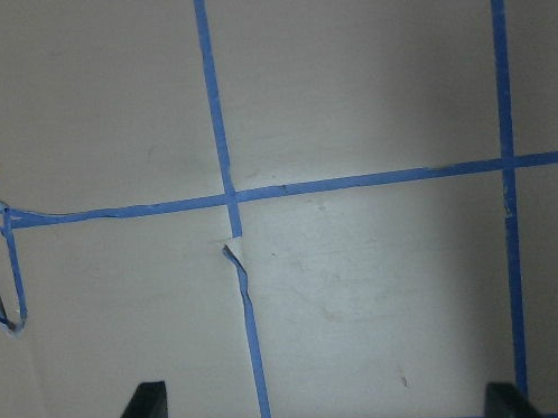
In this image, the depth of the surface at column 235, row 58 is roughly 44.0 centimeters.
In this image, the depth of the surface at column 19, row 343 is roughly 53.9 centimeters.
In this image, the depth of the surface at column 546, row 166 is roughly 41.7 centimeters.
In this image, the depth of the surface at column 109, row 318 is roughly 51.5 centimeters.
In this image, the depth of the surface at column 517, row 240 is roughly 43.3 centimeters.
In this image, the depth of the surface at column 515, row 352 is roughly 45.4 centimeters.
